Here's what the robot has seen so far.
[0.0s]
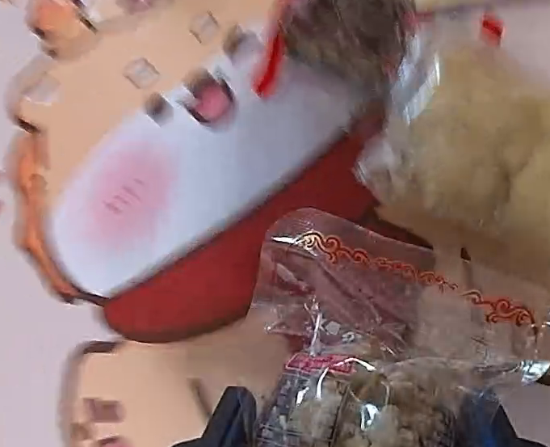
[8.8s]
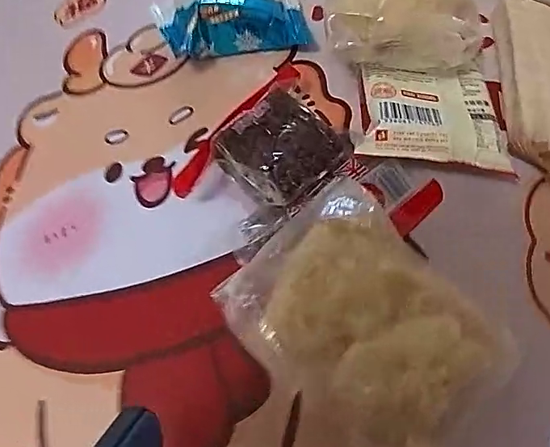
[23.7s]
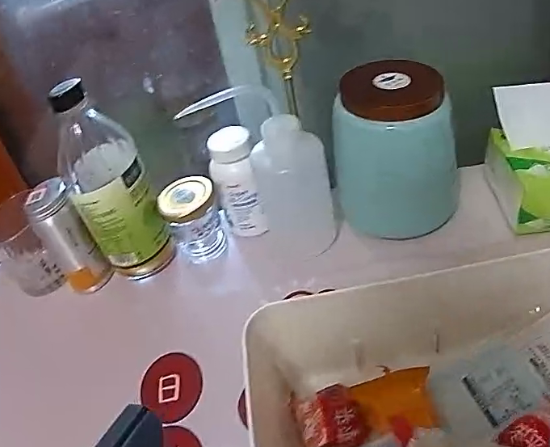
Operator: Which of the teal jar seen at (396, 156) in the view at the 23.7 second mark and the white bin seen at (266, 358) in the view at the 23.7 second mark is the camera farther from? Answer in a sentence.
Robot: The teal jar lies farther out.
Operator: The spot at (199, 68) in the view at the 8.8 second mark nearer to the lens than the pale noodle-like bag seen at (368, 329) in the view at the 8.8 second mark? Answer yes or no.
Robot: no
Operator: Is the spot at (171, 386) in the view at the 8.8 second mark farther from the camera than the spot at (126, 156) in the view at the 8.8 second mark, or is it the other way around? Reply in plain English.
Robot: the spot at (126, 156) in the view at the 8.8 second mark
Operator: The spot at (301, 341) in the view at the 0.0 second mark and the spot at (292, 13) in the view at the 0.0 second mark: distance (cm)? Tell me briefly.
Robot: Looks like 10.8cm.
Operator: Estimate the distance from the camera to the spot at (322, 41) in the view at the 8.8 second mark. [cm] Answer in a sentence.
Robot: It's about 24.2cm away.
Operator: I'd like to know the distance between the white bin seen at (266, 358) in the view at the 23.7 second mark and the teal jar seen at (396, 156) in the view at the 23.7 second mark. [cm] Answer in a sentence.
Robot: The distance is about 18.4cm.
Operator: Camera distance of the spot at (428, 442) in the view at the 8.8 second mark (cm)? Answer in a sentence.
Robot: I'd say 13.4cm.
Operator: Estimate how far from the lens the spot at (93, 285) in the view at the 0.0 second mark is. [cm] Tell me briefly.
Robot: Approximately 16.7cm.
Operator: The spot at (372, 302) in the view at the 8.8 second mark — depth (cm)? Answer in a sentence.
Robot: It's 14.9cm away.
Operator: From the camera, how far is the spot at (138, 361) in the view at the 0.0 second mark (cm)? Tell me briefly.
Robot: 15.9cm, roughly.
